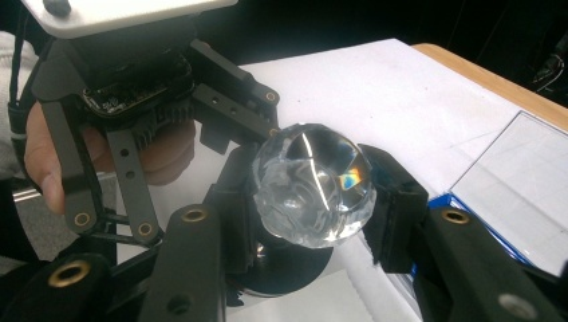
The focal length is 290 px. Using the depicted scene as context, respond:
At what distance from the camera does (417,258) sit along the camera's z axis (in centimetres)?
7.3

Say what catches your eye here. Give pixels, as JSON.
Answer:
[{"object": "faceted clear knob", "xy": [311, 181]}]

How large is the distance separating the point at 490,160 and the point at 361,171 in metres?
0.301

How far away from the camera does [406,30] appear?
134.5 centimetres

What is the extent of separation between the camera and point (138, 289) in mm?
61

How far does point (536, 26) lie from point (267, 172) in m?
1.559

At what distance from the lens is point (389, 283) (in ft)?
0.688

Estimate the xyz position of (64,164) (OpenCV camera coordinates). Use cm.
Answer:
(-8.6, 0.1, 11.3)

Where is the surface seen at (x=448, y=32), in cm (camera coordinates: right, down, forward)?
(73.0, -56.6, 128.1)

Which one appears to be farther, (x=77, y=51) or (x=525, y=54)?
(x=525, y=54)

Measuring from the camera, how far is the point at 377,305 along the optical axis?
19.9cm

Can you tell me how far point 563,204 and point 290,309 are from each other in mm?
269

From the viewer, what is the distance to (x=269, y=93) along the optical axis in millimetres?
159

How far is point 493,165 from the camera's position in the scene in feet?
0.993

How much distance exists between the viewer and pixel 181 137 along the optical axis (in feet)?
0.567

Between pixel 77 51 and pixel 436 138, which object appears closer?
pixel 77 51

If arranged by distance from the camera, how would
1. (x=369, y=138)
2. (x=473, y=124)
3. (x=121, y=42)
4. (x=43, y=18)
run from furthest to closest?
1. (x=473, y=124)
2. (x=369, y=138)
3. (x=121, y=42)
4. (x=43, y=18)

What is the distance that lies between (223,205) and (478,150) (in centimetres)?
34.0
